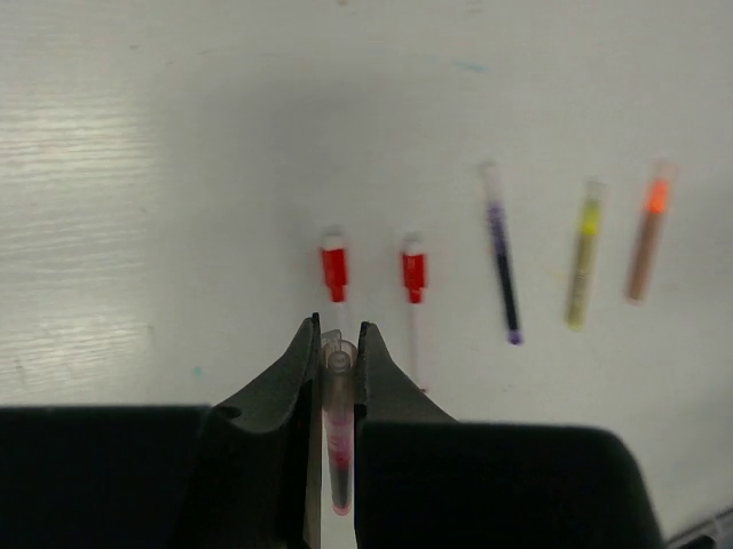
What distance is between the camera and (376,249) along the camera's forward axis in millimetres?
284

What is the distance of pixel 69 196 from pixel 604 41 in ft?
1.128

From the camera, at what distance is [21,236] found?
0.212 meters

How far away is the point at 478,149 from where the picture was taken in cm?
29.2

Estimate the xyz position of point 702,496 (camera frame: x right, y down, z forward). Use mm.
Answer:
(417, 271, 547)

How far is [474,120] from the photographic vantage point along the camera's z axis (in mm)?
285

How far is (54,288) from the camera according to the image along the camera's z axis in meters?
0.223

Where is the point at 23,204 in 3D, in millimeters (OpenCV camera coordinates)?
(-161, -34, 208)

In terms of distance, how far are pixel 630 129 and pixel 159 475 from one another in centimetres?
39.4

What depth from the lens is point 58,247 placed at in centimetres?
21.9

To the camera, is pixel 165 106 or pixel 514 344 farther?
pixel 514 344

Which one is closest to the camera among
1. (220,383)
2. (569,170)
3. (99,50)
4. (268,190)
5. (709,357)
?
(99,50)

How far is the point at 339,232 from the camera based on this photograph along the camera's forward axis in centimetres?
27.2

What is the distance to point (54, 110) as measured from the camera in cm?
20.3

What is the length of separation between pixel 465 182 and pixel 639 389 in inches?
11.82

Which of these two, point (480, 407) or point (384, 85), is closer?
point (384, 85)

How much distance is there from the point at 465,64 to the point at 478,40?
1.6 centimetres

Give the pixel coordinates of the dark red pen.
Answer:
(337, 440)
